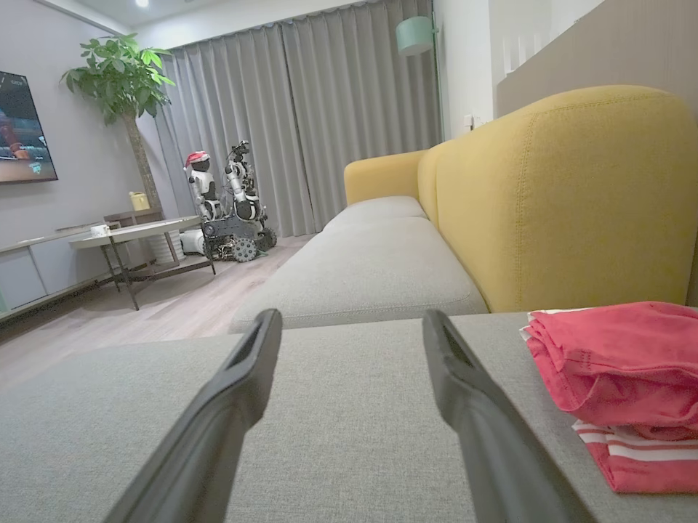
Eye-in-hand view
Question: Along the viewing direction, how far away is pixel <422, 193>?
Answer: Roughly 2.33 meters.

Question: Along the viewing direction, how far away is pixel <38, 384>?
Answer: Roughly 0.52 meters.

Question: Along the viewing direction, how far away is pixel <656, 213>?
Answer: Roughly 0.56 meters.

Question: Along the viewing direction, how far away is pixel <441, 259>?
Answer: Roughly 0.95 meters.

